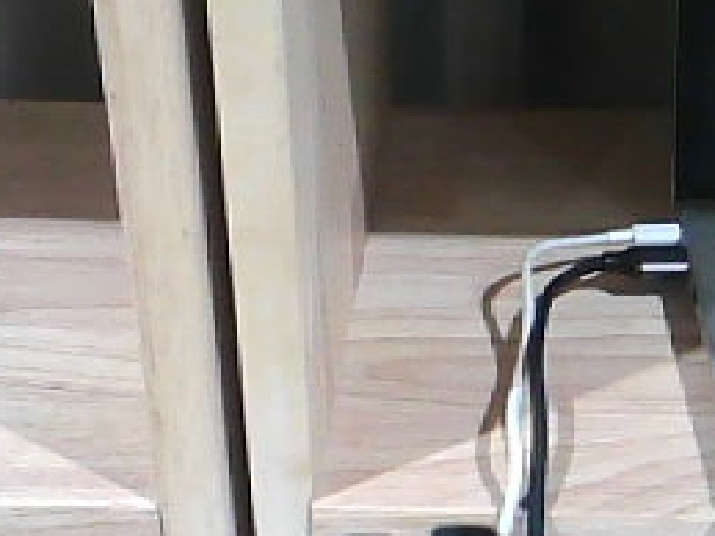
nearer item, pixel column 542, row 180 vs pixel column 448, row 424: pixel column 448, row 424
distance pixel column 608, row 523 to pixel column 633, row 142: 26 cm
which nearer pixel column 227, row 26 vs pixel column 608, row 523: pixel column 227, row 26
